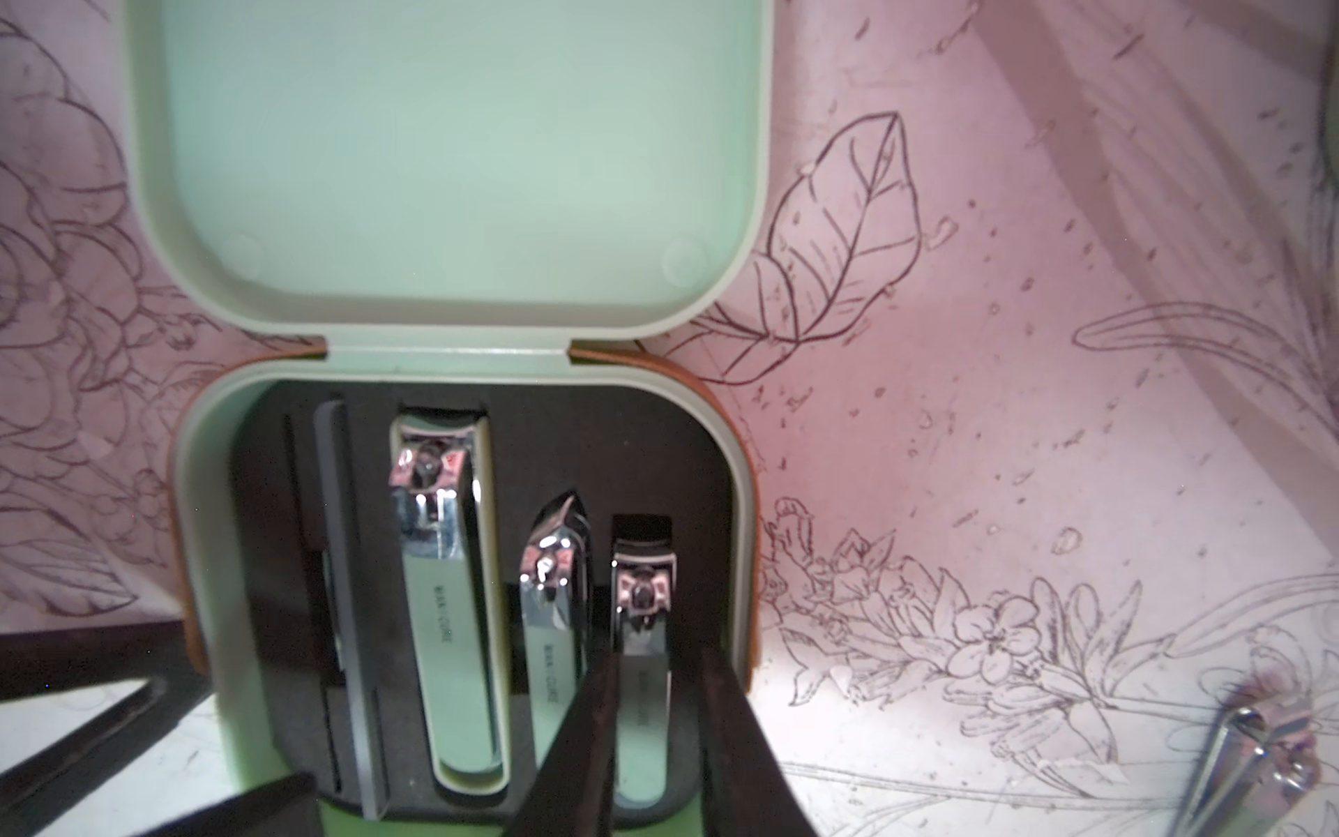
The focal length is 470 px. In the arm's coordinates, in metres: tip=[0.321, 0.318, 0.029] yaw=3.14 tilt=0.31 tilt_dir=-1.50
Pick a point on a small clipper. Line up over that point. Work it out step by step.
Small clipper: pixel (641, 580)
Going straight down, the gripper lands at: (662, 677)
Gap right in the image ~ -0.004 m
Gap up in the image ~ 0.020 m
Image right, in the arm's axes = (cos(yaw), sin(yaw)) = (cos(3.14), sin(3.14)) = (-1.000, 0.002)
Image up, in the arm's axes = (-sin(yaw), cos(yaw)) = (-0.002, -1.000)
Move = gap right * image right + gap up * image up = -0.004 * (-1.000, 0.002) + 0.020 * (-0.002, -1.000) = (0.004, -0.020) m
New position = tip + move = (0.321, 0.318) + (0.004, -0.020) = (0.325, 0.298) m
Length of the move = sqrt(0.004**2 + (-0.020)**2) = 0.02040 m
Already lined up (within 0.02 m)? 0.02040 >= 0.02, so no
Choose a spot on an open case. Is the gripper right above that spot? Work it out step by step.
Open case: pixel (199, 521)
Going straight down, the gripper lands at: (662, 677)
Gap right in the image ~ -0.087 m
Gap up in the image ~ 0.031 m
Image right, in the arm's axes = (cos(yaw), sin(yaw)) = (cos(3.14), sin(3.14)) = (-1.000, 0.002)
Image up, in the arm's axes = (-sin(yaw), cos(yaw)) = (-0.002, -1.000)
Move = gap right * image right + gap up * image up = -0.087 * (-1.000, 0.002) + 0.031 * (-0.002, -1.000) = (0.087, -0.031) m
New position = tip + move = (0.321, 0.318) + (0.087, -0.031) = (0.408, 0.287) m
Length of the move = sqrt(0.087**2 + (-0.031)**2) = 0.092 m
Lined up (within 0.02 m)? 0.092 >= 0.02, so no
